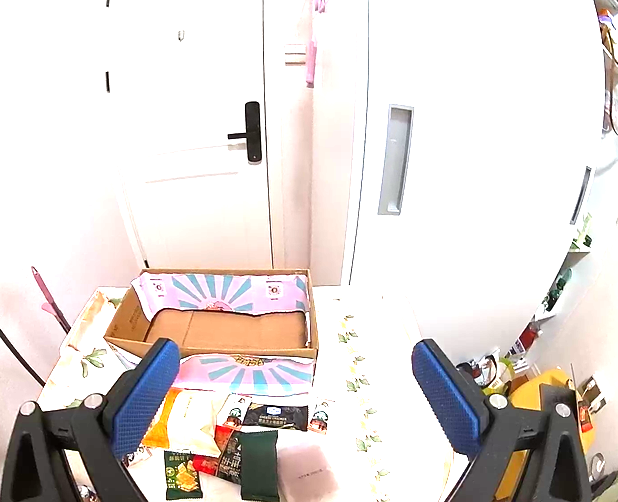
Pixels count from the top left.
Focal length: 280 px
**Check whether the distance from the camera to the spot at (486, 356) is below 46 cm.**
nope

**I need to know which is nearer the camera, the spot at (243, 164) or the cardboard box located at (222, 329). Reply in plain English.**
In the depth comparison of the spot at (243, 164) and the cardboard box located at (222, 329), the closer one is the cardboard box located at (222, 329).

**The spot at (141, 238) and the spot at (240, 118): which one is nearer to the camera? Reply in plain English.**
Checking the spot at (141, 238) against the spot at (240, 118), the one with less depth is the spot at (240, 118).

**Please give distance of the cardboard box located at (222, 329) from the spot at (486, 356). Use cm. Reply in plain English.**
Straight-line distance, the cardboard box located at (222, 329) to the spot at (486, 356): 97.9 cm.

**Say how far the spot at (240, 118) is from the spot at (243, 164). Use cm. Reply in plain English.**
The spot at (243, 164) lies at a distance from the spot at (240, 118) of about 21.4 cm.

